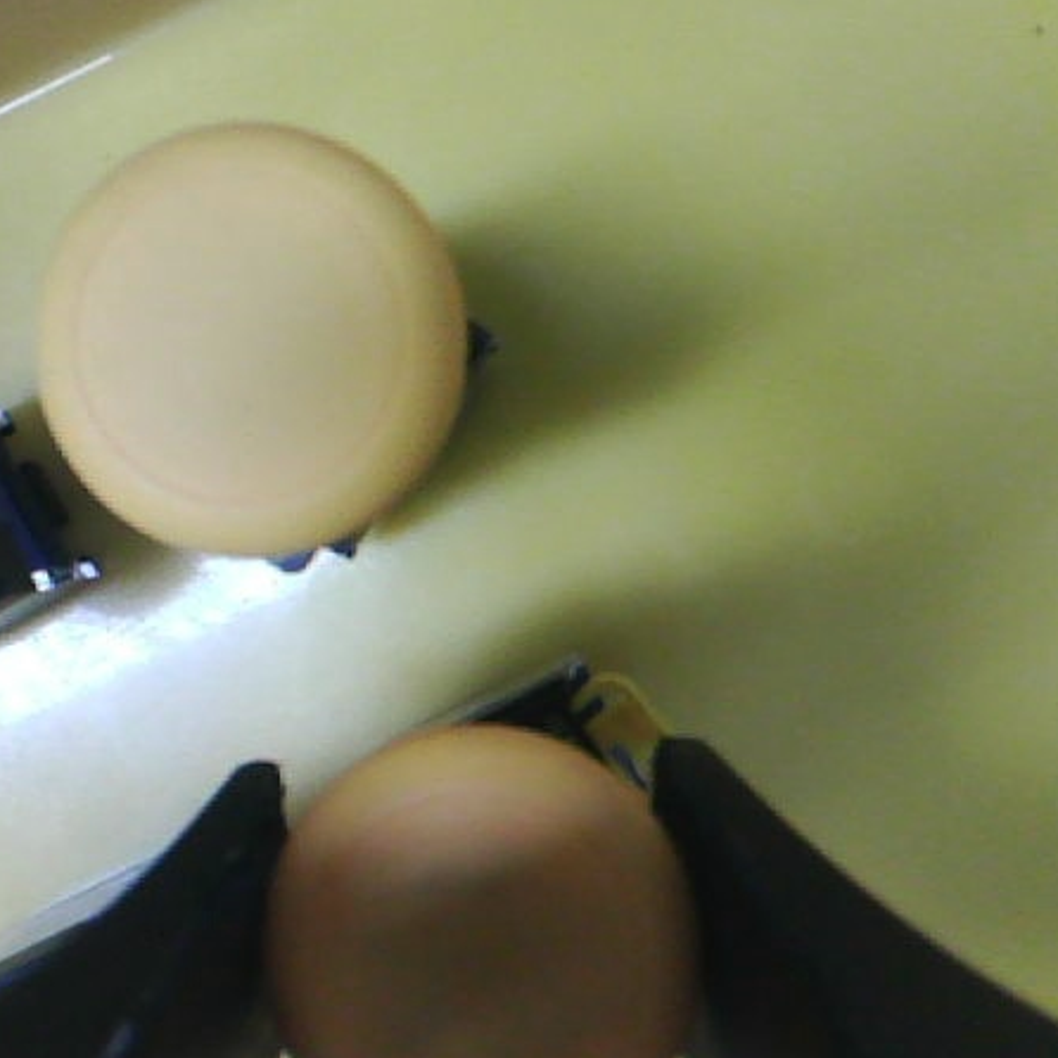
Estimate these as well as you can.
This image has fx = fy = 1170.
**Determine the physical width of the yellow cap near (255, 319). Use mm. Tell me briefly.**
Width-wise, the yellow cap near (255, 319) comes in at 38 mm.

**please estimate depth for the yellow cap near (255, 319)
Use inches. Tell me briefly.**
Along the camera's viewing axis, the yellow cap near (255, 319) is 4.0 in out.

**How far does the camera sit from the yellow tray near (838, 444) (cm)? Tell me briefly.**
The range from the camera to the yellow tray near (838, 444) is 17.6 cm.

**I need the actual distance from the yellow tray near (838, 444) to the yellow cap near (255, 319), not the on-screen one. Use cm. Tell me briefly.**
The yellow tray near (838, 444) and the yellow cap near (255, 319) are 10.5 cm apart.

